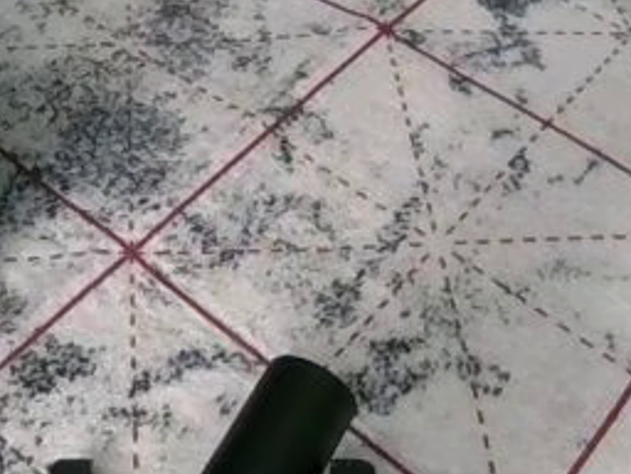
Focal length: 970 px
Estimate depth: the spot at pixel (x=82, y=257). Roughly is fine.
8 inches.
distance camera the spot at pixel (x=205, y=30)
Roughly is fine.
10 inches.
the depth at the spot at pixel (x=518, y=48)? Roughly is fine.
11 inches.
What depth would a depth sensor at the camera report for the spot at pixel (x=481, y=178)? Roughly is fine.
10 inches.
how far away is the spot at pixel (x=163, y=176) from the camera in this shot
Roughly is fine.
9 inches.
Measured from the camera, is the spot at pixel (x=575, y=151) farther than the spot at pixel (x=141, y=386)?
Yes.
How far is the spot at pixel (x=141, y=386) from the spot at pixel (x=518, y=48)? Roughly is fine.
6 inches.
